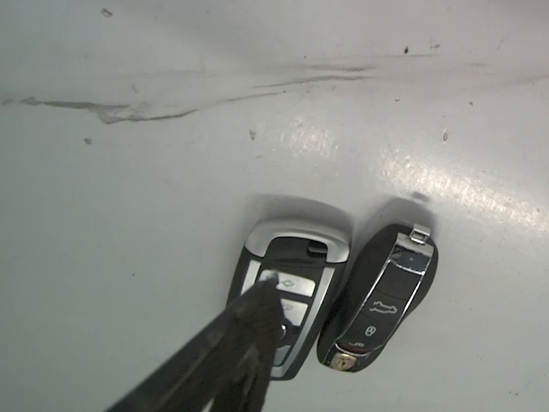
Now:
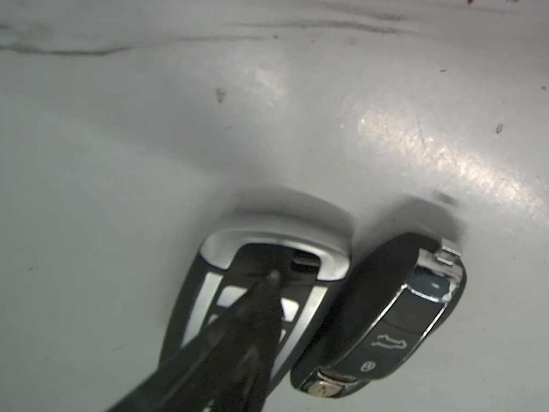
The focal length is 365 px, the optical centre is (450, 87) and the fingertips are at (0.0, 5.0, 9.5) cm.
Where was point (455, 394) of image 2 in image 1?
[459, 375]
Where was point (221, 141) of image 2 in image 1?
[255, 166]
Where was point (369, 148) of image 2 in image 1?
[355, 161]
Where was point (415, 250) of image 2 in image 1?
[394, 234]
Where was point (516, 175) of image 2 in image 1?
[466, 171]
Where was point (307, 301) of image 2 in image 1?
[321, 280]
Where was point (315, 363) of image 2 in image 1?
[333, 336]
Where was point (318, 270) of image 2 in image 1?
[327, 255]
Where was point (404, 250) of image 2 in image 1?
[388, 236]
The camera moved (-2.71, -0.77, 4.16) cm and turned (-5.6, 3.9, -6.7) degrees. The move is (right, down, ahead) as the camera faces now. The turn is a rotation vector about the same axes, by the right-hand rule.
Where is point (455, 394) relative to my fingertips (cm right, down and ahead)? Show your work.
In image 1: (459, 375)
Lens distortion: small
Corrected for the turn = (459, 375) rotated by (5.6, -3.9, 6.7) degrees = (405, 320)
Shift in y = 320 − 394 = -74 px
Pixels from centre = 320 − 87 = 233 px
Depth = (focal length × move down − pixels from centre × move ahead) / shift = (365 × (-0.77) − 233 × 4.16) / (-74) = (-281.05 − 969.28) / (-74) = -1250.33 / (-74) = 16.9 cm
Right of the camera ≈ 0.2 cm
Down from the camera ≈ 13.4 cm
Offset = (right, down, depth) − fingertips = (0.2, 13.4, 16.9) − (0.0, 5.0, 9.5) = (0.2, 8.4, 7.4) cm
Would the fingertips close on that exact spot? no
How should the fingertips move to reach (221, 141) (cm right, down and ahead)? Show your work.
In image 1: (255, 166)
Lens distortion: small, but non-square pixels can throw off triangulation
Depth by eye ≈ 9.5 cm
Right of the camera = (x − centre x) × depth / focal length = (221 − 450) × 9.5 / 365 = -6.0 cm
Down from the camera = (y − centre y) × depth / focal length = (141 − 87) × 9.5 / 365 = 1.4 cm
Offset = (right, down, depth) − fingertips = (-6.0, 1.4, 9.5) − (0.0, 5.0, 9.5) = (-6.0, -3.6, 0.0) cm
Would the fingertips close on that exact spot? no
